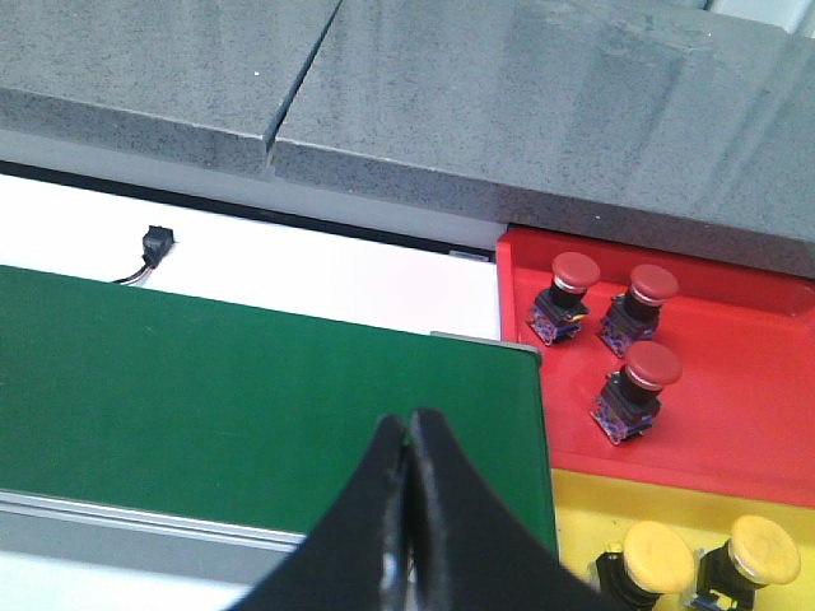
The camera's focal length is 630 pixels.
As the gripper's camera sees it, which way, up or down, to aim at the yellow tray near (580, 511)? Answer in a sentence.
It has to go down to point at the yellow tray near (580, 511).
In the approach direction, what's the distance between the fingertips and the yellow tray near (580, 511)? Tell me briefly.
24.8 cm or so.
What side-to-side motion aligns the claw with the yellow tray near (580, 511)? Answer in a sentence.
I'd say 11.4 cm right.
